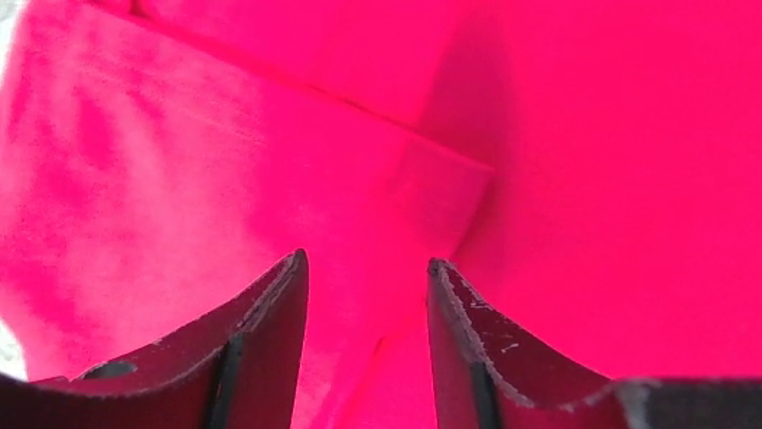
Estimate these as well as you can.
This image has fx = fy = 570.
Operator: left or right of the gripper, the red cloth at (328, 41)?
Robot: left
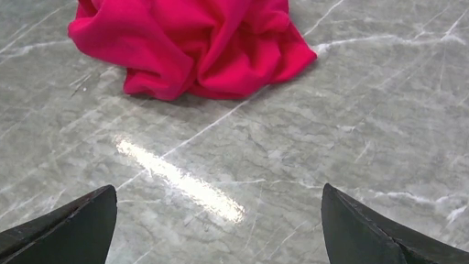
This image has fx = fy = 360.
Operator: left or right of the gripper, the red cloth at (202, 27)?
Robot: left
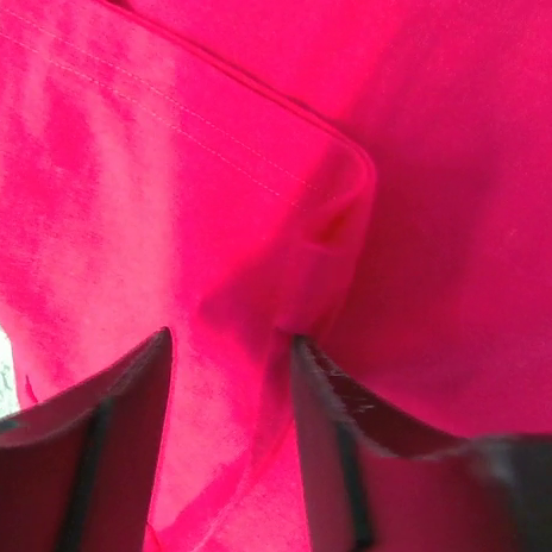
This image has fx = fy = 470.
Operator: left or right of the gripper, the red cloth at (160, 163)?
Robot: left
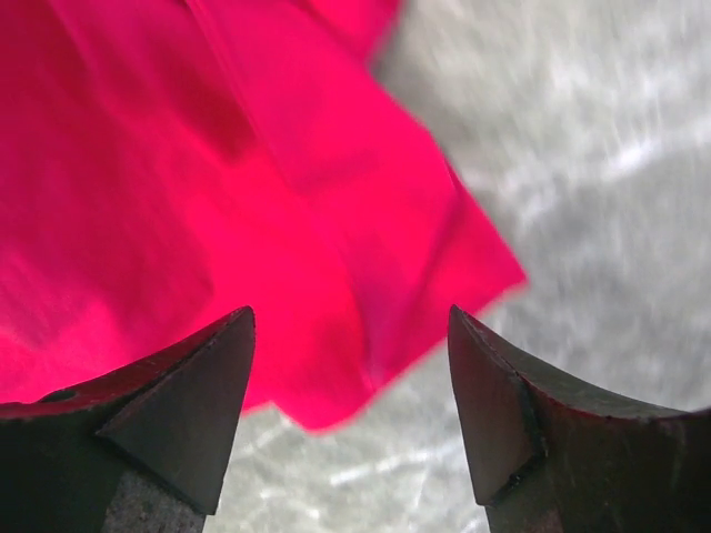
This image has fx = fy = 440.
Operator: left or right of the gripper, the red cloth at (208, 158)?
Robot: left
